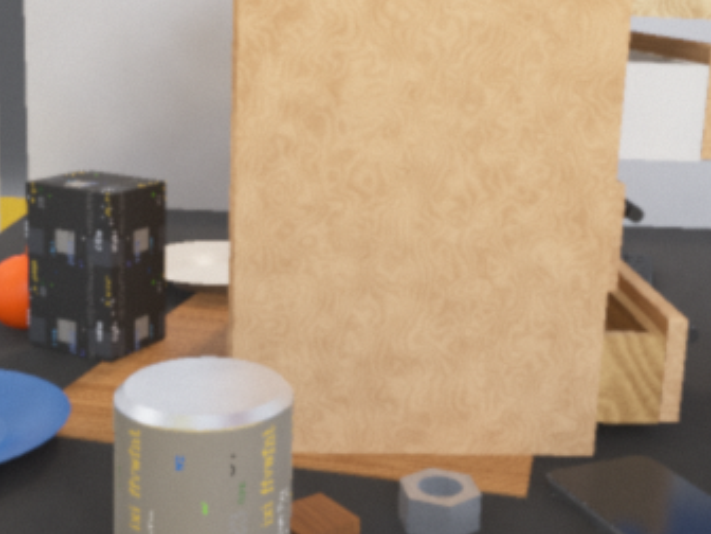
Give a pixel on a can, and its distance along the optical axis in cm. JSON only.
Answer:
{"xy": [202, 509], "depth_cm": 42.9}

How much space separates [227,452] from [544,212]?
269 millimetres

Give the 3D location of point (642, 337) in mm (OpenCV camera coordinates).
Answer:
(177, 44, 661)

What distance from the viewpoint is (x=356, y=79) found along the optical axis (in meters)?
0.59

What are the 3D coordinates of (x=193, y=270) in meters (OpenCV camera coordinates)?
(-0.152, 0.003, 1.016)

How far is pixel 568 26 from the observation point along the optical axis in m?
0.59

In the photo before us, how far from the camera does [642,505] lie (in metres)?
0.58

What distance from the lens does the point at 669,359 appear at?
66.3 centimetres

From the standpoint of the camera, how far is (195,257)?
41.01 inches

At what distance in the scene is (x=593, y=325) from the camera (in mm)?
635

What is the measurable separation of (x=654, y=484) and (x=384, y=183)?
0.749ft

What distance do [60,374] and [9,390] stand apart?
7.0 cm

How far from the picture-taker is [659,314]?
675 mm

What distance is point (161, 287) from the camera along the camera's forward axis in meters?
0.82
